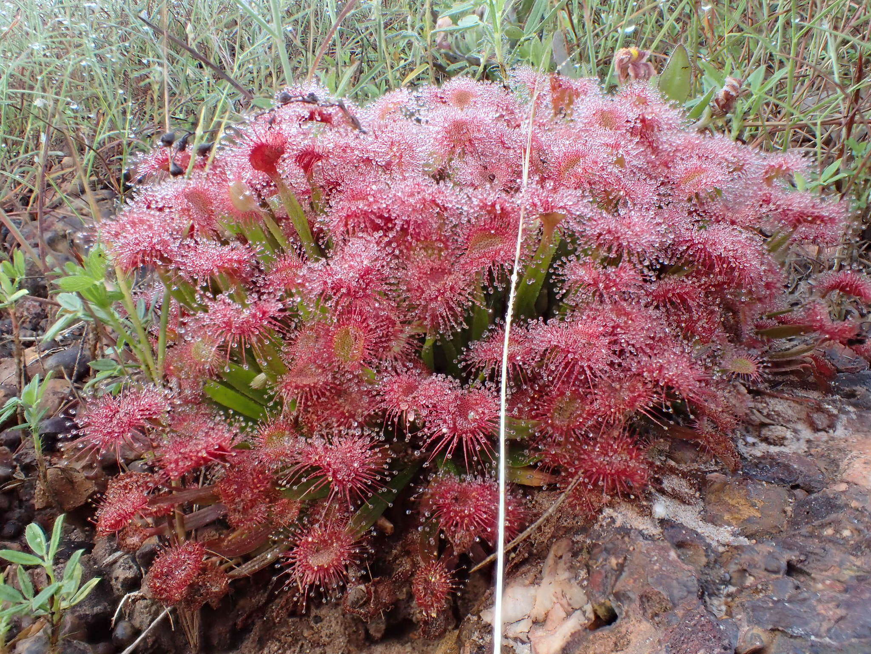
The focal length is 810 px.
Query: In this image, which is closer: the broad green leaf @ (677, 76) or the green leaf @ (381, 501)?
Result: green leaf
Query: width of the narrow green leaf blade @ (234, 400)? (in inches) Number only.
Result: 0.1
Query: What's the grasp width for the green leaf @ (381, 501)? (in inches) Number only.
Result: 0.1
